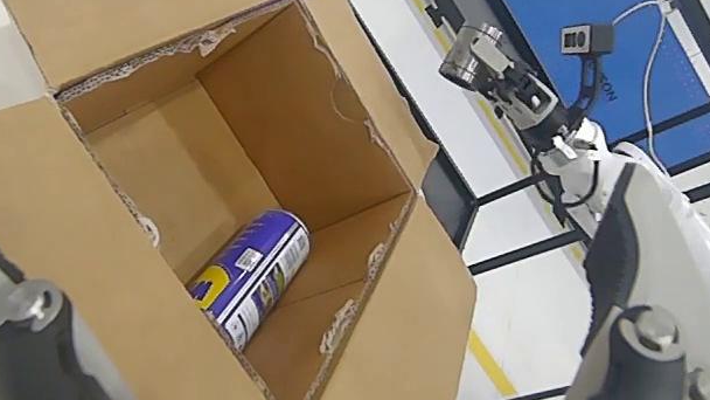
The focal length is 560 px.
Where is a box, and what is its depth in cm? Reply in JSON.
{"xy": [202, 97], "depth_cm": 59.9}
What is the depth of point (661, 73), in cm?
291.7
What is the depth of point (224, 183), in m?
0.57
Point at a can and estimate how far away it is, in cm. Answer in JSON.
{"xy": [244, 281], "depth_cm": 45.6}
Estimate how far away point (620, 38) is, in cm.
290.3
